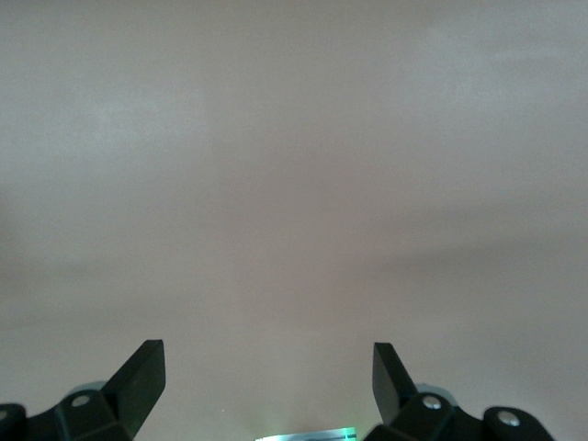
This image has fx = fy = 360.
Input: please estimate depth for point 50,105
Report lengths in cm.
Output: Close to 55.2 centimeters.
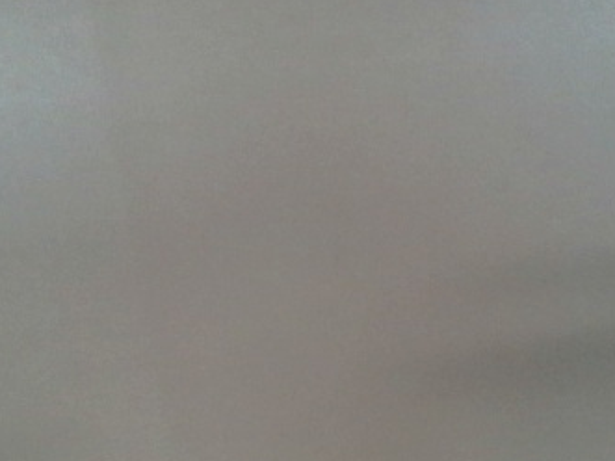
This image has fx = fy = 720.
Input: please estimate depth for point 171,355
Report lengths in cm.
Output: Close to 59.4 centimeters.
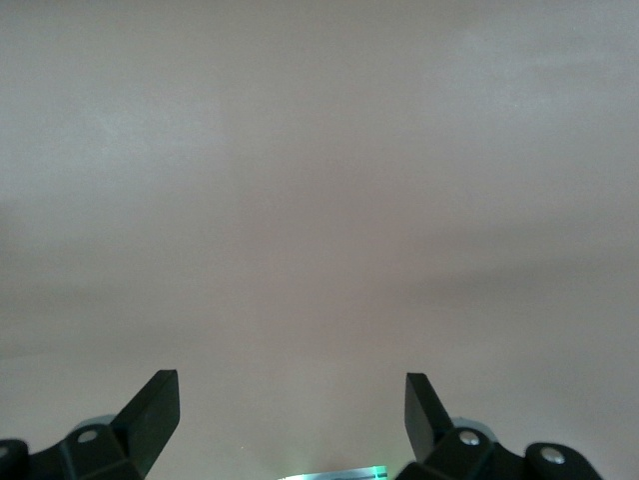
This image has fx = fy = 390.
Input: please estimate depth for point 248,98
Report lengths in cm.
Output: Close to 55.0 centimeters.
